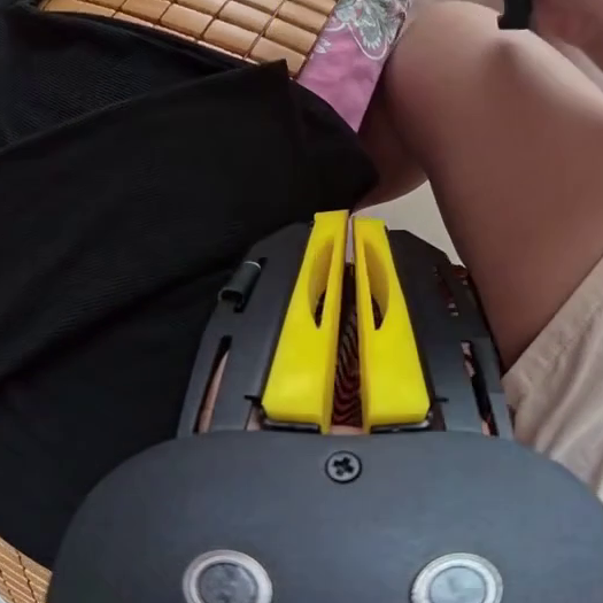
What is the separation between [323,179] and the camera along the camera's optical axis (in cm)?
22.9

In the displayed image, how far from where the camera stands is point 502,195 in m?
0.19

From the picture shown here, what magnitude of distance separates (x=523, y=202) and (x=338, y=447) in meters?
0.20

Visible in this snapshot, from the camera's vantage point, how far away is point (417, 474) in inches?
2.03

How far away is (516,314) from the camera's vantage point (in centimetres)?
19.9

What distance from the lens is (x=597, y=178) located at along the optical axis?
135 mm

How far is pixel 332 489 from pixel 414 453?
1.5 centimetres

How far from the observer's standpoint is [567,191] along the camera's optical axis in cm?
14.9

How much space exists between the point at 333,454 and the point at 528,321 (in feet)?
0.65

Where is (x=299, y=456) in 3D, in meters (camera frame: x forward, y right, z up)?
(0.057, -0.001, -0.028)

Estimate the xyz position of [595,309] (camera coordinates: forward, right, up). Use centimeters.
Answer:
(14.6, 17.4, -1.7)

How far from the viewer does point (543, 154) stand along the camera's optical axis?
156 mm

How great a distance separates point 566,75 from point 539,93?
0.109 ft

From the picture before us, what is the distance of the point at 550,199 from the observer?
159mm

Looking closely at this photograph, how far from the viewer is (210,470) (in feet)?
0.18

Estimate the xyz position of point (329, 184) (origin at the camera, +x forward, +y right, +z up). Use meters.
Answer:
(0.233, 0.020, 0.088)

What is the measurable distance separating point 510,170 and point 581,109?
7.0cm
